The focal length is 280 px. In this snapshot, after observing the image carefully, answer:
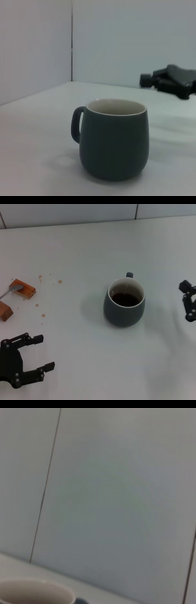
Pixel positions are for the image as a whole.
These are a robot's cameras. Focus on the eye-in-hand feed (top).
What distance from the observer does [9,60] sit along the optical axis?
639 millimetres

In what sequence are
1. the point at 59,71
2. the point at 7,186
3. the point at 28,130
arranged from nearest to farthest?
the point at 7,186 < the point at 28,130 < the point at 59,71

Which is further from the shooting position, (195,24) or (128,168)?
(195,24)

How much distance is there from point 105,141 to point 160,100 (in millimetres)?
426

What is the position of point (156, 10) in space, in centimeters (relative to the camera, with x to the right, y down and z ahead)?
(15.8, -23.8, 76.8)

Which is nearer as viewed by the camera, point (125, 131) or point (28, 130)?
point (125, 131)

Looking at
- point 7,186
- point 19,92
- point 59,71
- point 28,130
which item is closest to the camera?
point 7,186

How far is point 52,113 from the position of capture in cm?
60.3

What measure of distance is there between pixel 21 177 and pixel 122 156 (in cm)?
12.9

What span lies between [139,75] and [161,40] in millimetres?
121

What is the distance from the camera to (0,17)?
23.49 inches

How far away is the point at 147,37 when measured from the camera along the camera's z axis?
0.795m

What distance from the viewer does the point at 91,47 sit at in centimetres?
86.7

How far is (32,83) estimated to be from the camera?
73.1 cm

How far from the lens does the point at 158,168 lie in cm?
38.5

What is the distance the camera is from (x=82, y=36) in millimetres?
868

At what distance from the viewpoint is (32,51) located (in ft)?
2.324

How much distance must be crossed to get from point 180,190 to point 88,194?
0.111 m

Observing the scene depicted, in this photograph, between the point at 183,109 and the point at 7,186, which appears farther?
the point at 183,109

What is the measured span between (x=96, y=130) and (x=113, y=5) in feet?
1.826

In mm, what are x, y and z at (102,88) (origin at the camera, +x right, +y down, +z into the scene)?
(13, -29, 847)

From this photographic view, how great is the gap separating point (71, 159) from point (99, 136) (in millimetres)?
84

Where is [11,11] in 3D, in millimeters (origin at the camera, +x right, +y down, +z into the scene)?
(-184, -186, 622)
